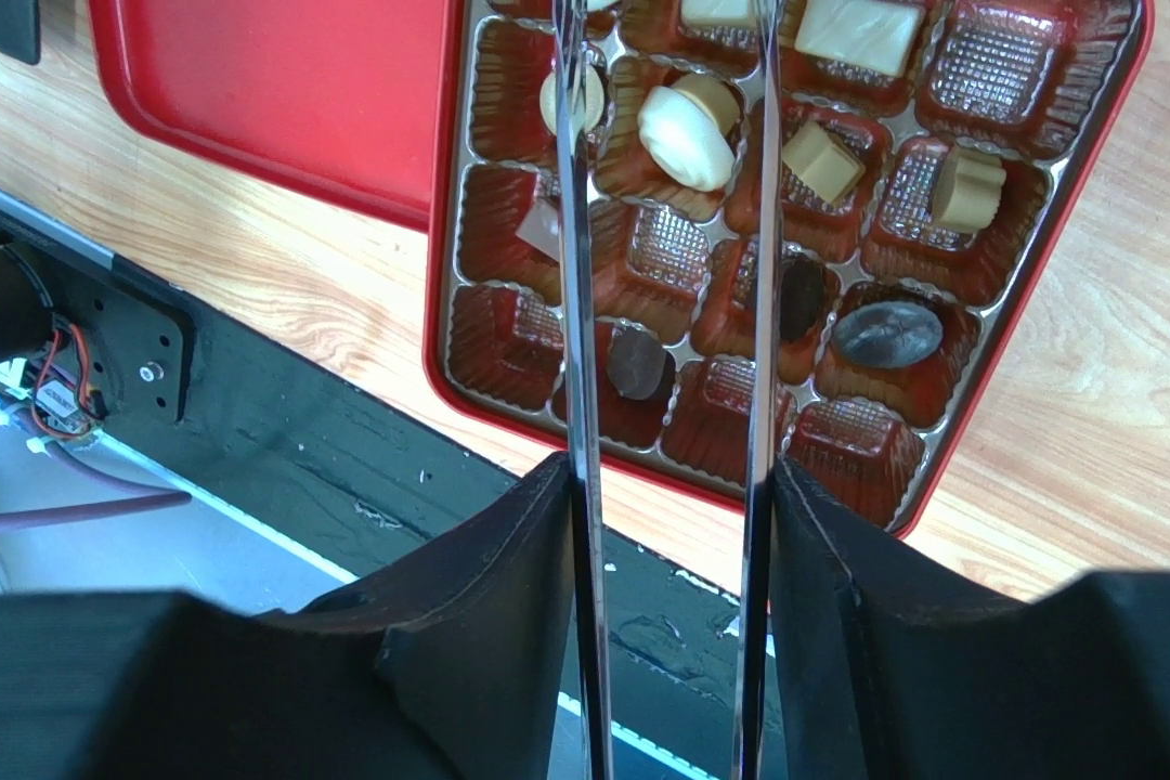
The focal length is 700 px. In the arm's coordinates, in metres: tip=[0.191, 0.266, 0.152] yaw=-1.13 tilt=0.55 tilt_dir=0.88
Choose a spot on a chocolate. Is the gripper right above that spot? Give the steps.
Chocolate: pixel (821, 159)
Spot straight below the gripper: (745, 328)
Gap right in the picture ≈ 0.022 m
Gap up in the picture ≈ 0.055 m
Picture right, in the arm's axes = (cos(yaw), sin(yaw)) = (cos(-1.13), sin(-1.13)) = (0.427, -0.904)
Picture up, in the arm's axes = (-sin(yaw), cos(yaw)) = (0.904, 0.427)
Move = gap right · picture right + gap up · picture up = 0.022 · (0.427, -0.904) + 0.055 · (0.904, 0.427) = (0.059, 0.004) m
New position = tip + move = (0.191, 0.266) + (0.059, 0.004) = (0.250, 0.270) m
Distance to move = √(0.059² + 0.004²) = 0.059 m
Lined up (within 0.02 m)? 0.059 ≥ 0.02, so no
